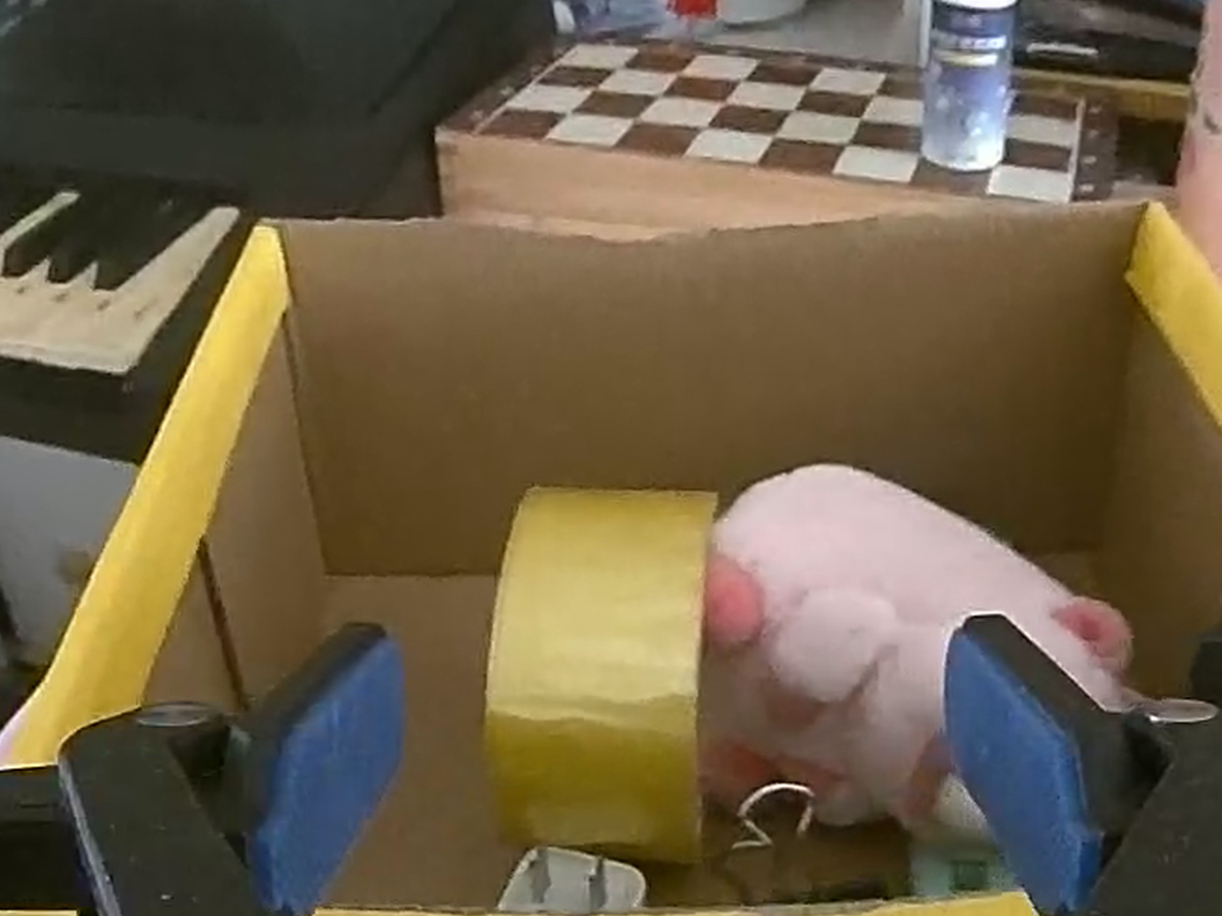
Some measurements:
toward the yellow tape roll, the camera-relative depth direction for the small spray bottle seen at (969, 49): closer
Vertical direction in the photo, the yellow tape roll to the small spray bottle: up.
In this photo, the way the small spray bottle must go, left or right, to reach the yellow tape roll is left.
